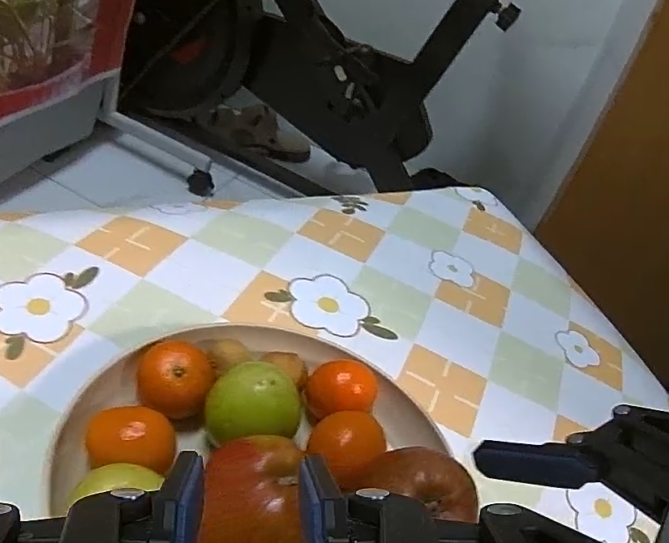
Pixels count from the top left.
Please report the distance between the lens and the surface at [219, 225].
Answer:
Measured from the camera, the surface at [219, 225] is 42.2 centimeters away.
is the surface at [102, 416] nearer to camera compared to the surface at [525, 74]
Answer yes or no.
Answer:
yes
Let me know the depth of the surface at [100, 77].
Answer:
From the viewpoint of this photo, the surface at [100, 77] is 113.4 centimeters away.
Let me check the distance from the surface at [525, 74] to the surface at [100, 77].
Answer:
distance from the surface at [525, 74] to the surface at [100, 77] is roughly 90.3 centimeters
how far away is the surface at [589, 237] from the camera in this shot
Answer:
From the lens, the surface at [589, 237] is about 78.9 centimeters away.
